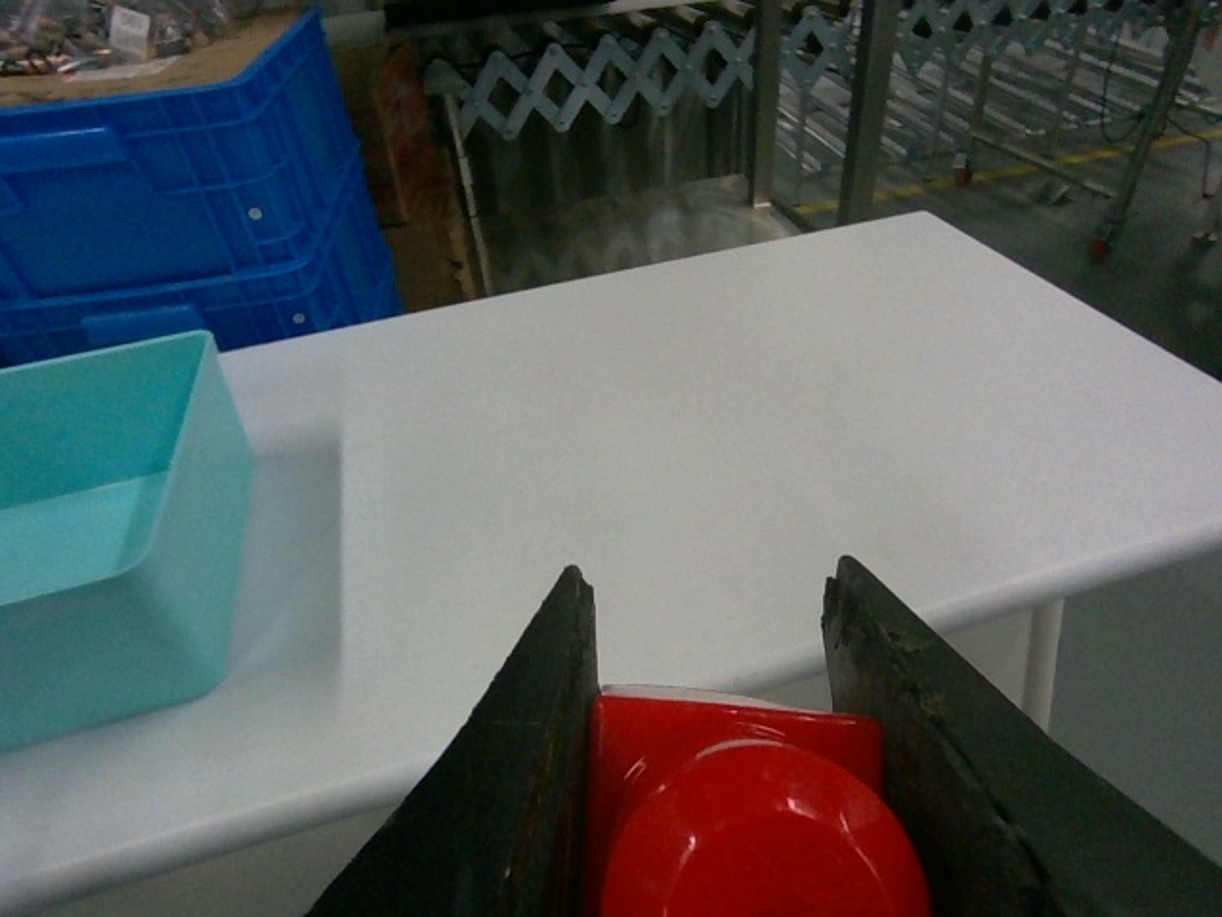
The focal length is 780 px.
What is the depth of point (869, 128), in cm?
108.3
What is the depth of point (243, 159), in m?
0.662
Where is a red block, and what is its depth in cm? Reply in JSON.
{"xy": [736, 812], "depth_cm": 6.5}
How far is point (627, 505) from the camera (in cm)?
51.4
